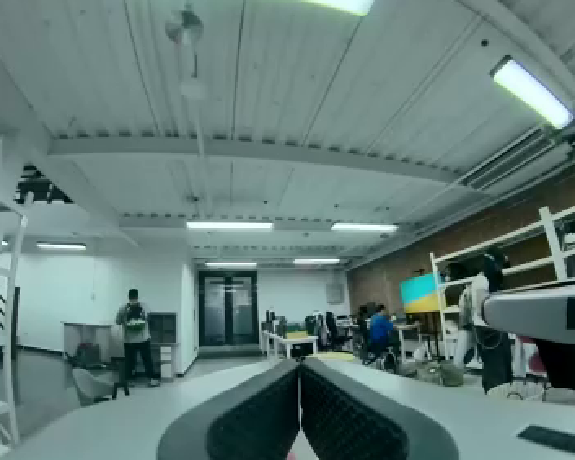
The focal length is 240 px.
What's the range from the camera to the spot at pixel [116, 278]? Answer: 4.47 meters
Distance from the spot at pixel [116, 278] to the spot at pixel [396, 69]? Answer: 5.67 meters
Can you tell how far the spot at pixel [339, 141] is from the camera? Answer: 2.51 meters
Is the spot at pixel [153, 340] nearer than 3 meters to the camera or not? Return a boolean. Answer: false
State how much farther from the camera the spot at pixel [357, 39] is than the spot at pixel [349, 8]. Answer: 0.47 meters
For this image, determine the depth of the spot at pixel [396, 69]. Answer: 1.65 meters
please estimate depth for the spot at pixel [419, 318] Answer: 4.55 meters
